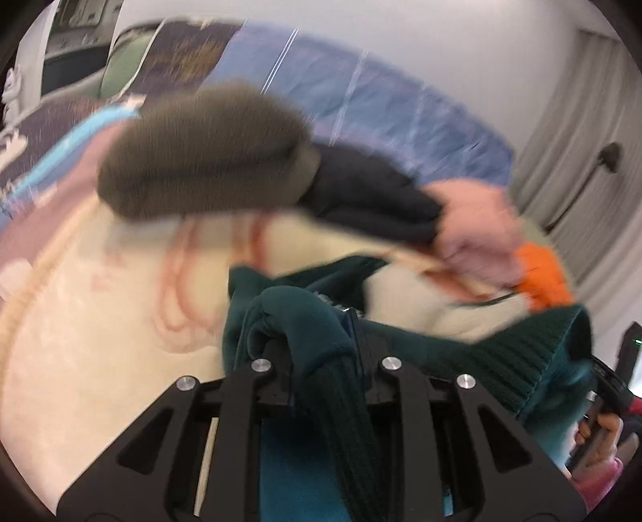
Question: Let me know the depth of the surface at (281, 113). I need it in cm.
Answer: The camera is 21.4 cm from the surface at (281, 113).

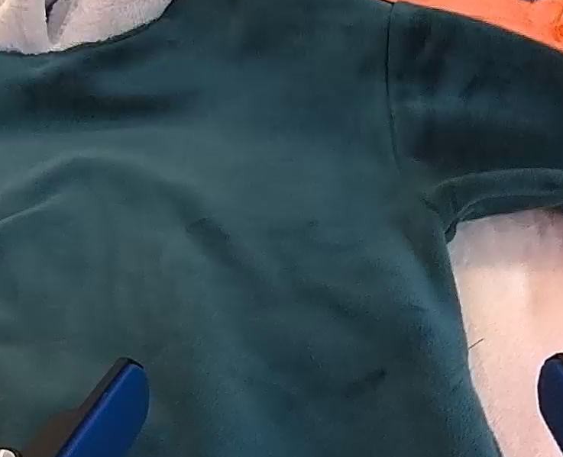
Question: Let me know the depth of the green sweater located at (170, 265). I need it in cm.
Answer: The camera is 22.7 cm from the green sweater located at (170, 265).

